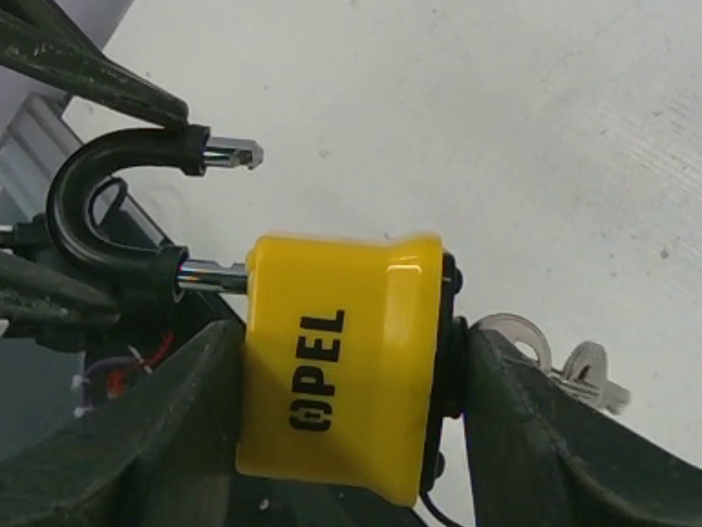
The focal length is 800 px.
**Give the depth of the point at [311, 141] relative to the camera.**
Around 60.6 centimetres

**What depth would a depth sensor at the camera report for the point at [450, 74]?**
Around 55.3 centimetres

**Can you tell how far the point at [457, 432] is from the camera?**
Around 50.6 centimetres

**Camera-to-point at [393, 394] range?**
Around 13.7 centimetres

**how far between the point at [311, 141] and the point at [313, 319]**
Around 48.0 centimetres

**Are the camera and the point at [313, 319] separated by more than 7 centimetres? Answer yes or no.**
Yes

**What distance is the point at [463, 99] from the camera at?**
Around 54.4 centimetres

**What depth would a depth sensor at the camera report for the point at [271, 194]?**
Around 61.8 centimetres

